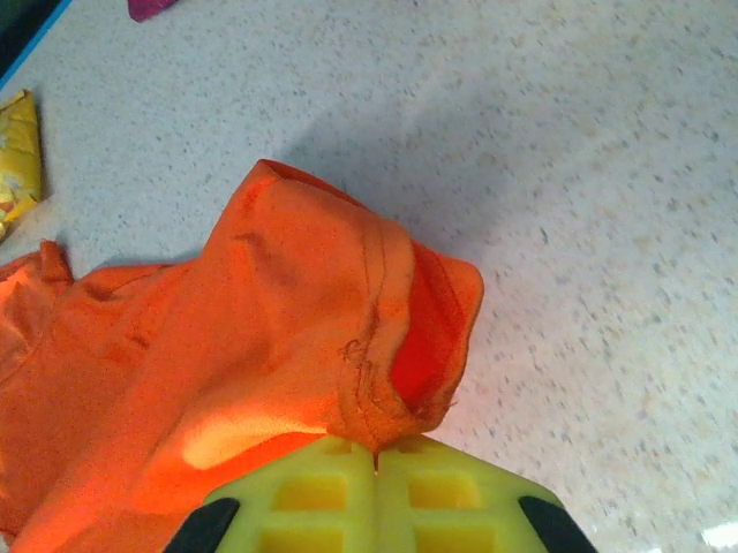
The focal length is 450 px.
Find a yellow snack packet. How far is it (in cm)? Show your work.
Position in the image: (19, 121)
Opposite edges: (20, 92), (20, 216)
Apparent size = 216 - 92 = 124 px
Actual size ≈ 13.2 cm
Depth = focal length · actual size / apparent size = 450 · 13.2 / 124 = 47.9 cm
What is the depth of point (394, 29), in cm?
28.8
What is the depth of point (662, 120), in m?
0.218
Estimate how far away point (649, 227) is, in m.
0.217
